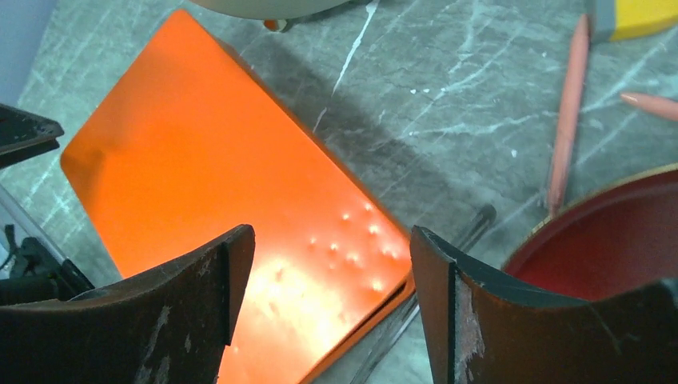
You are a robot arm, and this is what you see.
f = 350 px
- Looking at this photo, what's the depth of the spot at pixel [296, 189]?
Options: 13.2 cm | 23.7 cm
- 23.7 cm
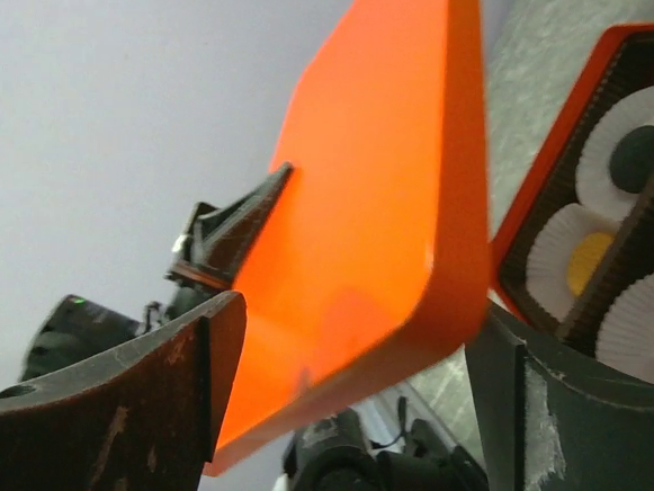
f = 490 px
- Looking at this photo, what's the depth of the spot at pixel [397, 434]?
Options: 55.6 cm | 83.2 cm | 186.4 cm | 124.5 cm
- 55.6 cm
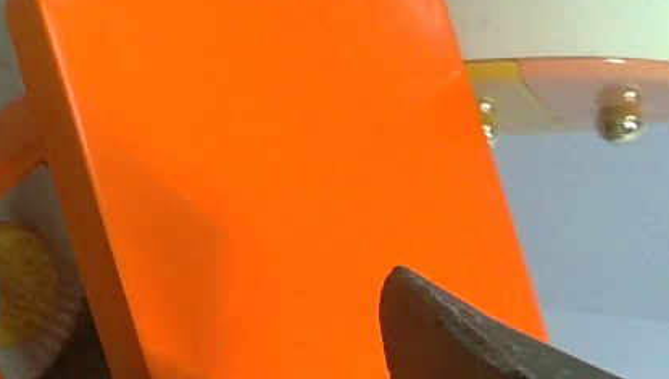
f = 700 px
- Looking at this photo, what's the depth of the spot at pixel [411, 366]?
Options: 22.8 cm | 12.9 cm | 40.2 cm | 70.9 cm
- 12.9 cm
